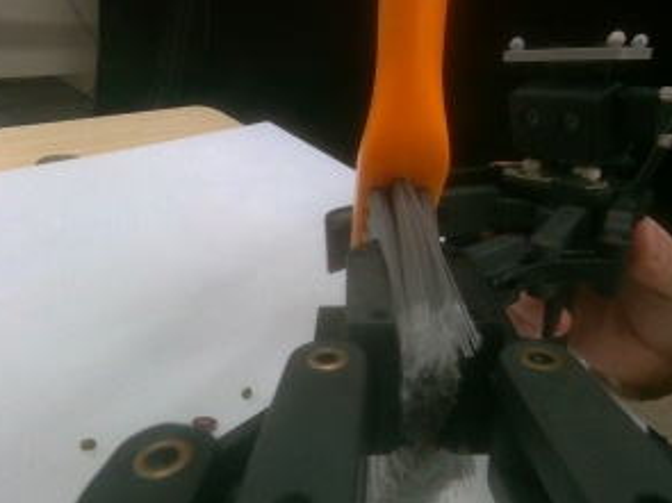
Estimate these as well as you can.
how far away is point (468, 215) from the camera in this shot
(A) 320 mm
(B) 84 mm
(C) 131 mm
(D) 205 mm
D
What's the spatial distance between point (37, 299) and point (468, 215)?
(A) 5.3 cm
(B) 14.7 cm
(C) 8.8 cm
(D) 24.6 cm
D
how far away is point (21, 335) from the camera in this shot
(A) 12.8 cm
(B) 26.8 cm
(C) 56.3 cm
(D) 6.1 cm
B
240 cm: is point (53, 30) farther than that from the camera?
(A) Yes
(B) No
B
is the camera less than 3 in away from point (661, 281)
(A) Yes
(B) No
B
